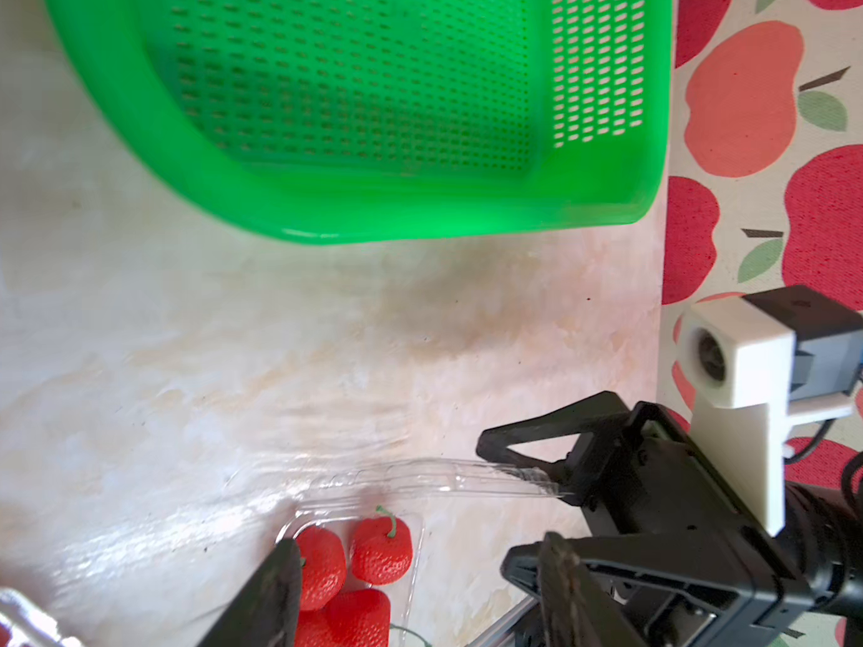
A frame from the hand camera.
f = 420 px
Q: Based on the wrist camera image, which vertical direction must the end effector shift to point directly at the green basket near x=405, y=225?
Up.
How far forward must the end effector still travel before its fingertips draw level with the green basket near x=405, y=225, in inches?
Approximately 3.8 in.
